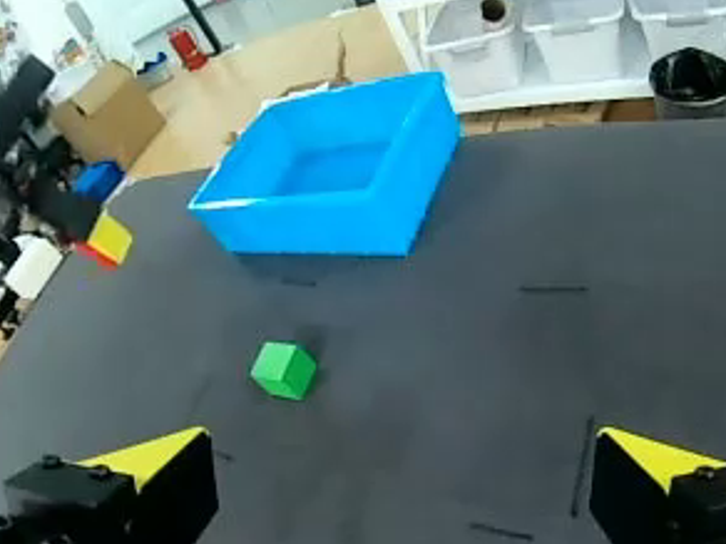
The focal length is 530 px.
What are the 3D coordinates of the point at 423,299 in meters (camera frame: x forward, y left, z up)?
(0.378, -0.044, -0.020)

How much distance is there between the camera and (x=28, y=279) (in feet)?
7.269

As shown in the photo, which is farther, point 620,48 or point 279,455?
point 620,48

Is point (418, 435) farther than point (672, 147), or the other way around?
point (672, 147)

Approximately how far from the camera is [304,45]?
3.008 metres

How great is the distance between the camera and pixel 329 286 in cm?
43.5

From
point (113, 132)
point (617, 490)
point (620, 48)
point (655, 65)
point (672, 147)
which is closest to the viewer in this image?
point (617, 490)

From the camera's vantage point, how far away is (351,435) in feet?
1.082

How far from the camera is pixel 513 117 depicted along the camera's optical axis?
161.3cm

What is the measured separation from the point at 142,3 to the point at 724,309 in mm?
4787

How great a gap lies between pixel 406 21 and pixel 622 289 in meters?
1.617

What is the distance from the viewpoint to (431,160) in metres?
0.440

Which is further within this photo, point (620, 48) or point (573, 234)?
point (620, 48)

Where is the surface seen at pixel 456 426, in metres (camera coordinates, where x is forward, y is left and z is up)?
(0.300, -0.054, -0.092)

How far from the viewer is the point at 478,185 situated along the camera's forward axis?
43.3 cm

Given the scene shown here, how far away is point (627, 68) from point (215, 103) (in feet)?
7.995

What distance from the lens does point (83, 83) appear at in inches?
111.88

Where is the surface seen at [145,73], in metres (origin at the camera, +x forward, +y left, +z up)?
(3.969, 1.882, 1.648)

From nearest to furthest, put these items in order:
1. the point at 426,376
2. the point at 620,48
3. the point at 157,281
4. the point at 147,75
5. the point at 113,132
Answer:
the point at 426,376 < the point at 157,281 < the point at 620,48 < the point at 113,132 < the point at 147,75

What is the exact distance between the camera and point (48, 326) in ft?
2.139

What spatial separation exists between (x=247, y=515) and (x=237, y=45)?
4.083 m

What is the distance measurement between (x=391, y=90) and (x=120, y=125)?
3.012 metres

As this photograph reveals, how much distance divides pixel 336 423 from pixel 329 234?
162mm
